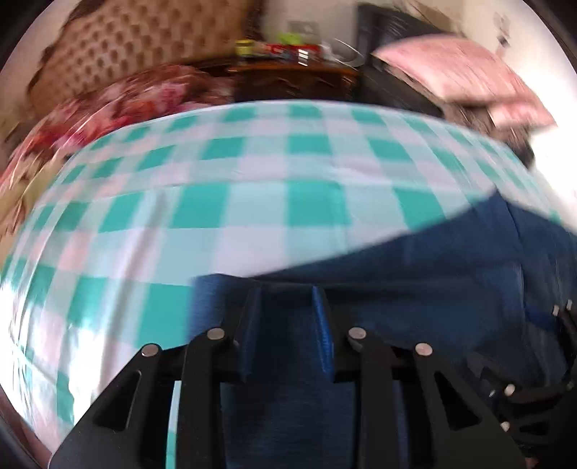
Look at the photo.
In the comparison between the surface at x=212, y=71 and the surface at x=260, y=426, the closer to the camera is the surface at x=260, y=426.
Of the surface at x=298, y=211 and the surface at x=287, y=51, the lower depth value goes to the surface at x=298, y=211.
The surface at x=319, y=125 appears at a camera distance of 309 mm.
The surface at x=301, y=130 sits 297 mm from the camera.
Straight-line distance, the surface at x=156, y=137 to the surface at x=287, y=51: 917 mm.
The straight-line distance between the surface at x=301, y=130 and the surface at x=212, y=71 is 1121 mm.
